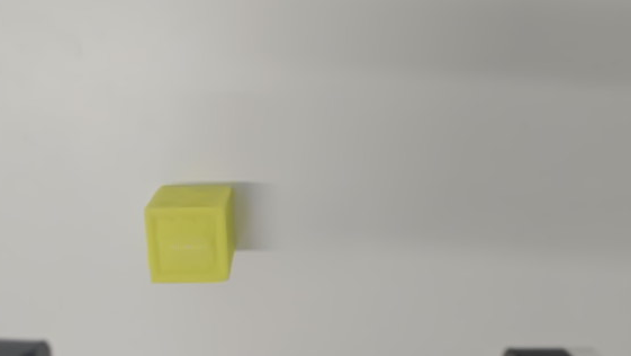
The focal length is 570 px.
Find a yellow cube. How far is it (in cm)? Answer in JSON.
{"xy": [188, 217], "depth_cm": 37.7}
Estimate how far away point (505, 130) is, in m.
0.41
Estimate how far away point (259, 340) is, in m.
0.46
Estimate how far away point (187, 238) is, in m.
0.38
